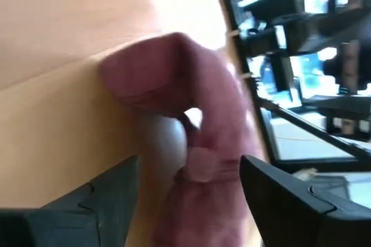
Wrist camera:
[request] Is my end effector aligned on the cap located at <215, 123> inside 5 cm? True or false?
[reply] true
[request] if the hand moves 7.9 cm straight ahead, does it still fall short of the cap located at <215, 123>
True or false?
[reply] false
